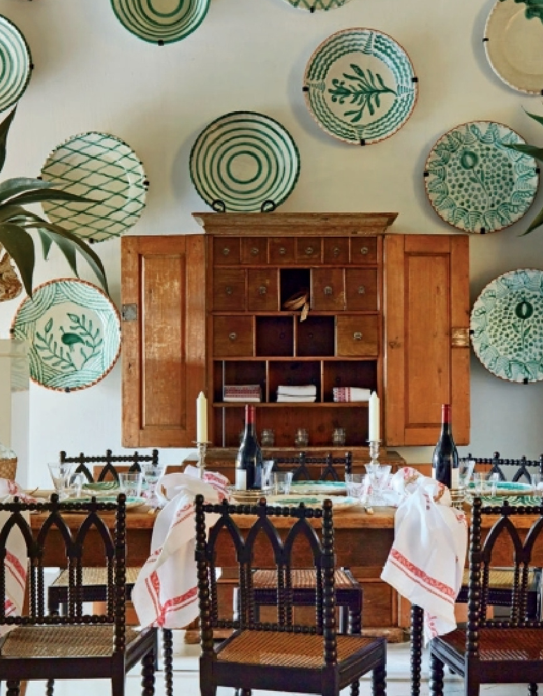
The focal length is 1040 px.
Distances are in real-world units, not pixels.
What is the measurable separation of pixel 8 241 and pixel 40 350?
1.11m

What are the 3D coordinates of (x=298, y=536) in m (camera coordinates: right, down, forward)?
(0.08, 0.55, 3.01)

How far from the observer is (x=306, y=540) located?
298 cm

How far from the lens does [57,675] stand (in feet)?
8.46

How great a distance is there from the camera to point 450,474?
10.0 feet

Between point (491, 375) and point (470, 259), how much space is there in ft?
1.92

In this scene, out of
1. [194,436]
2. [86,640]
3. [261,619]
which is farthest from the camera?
[194,436]

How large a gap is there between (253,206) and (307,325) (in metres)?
0.66

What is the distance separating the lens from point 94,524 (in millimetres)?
2700

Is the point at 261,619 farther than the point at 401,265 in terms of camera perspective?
No

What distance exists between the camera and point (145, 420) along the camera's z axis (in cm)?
468

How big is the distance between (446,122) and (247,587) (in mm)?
3096

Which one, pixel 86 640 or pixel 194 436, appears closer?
pixel 86 640

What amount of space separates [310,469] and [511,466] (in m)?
1.08

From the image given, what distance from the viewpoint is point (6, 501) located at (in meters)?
2.93

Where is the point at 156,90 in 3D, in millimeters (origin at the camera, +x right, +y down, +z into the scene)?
(-571, -1276, 5149)

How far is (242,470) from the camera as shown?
10.6 feet

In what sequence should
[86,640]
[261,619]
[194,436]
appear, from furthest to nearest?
[194,436] → [261,619] → [86,640]

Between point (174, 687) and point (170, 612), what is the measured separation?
1040 mm

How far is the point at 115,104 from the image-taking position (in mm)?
5137

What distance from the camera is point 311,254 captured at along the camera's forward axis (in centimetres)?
477

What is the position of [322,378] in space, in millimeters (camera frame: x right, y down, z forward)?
(239, 143, 4861)

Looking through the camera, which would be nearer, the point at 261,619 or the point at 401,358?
the point at 261,619
